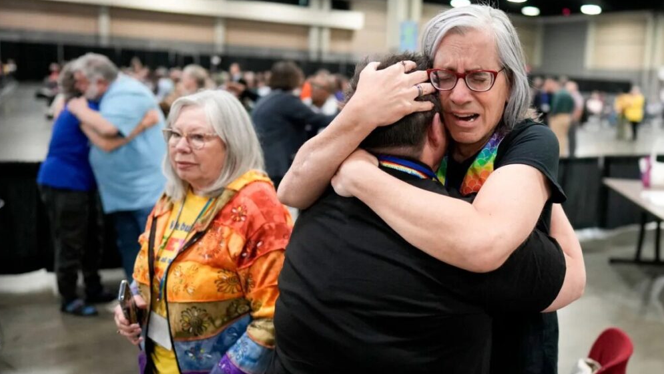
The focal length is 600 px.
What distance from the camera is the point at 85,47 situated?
814 inches

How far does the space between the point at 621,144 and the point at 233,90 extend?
1227 centimetres

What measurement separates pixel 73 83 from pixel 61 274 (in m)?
1.25

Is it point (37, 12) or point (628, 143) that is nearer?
point (628, 143)

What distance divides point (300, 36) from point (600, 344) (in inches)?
932

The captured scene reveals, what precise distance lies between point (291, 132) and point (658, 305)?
320 cm

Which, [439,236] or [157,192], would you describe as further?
[157,192]

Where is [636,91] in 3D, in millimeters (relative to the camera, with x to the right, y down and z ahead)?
(8188, -2577, 16181)

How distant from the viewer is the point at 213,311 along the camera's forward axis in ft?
5.18

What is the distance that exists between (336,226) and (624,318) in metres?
3.97

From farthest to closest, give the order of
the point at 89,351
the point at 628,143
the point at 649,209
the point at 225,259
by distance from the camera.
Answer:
the point at 628,143 > the point at 649,209 > the point at 89,351 > the point at 225,259

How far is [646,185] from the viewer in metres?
5.22

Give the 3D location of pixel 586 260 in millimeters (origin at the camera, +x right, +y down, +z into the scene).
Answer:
(2399, 696, 5680)

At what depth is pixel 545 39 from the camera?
2913 cm

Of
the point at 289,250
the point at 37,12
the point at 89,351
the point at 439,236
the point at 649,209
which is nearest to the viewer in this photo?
the point at 439,236

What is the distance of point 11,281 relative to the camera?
4761 mm

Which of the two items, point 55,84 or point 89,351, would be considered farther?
point 55,84

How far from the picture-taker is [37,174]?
177 inches

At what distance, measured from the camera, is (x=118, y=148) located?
147 inches

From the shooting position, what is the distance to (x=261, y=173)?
71.7 inches

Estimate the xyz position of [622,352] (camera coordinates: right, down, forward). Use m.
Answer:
(0.82, 0.47, 1.71)

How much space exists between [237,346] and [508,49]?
96 cm

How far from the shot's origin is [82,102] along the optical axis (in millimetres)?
3743
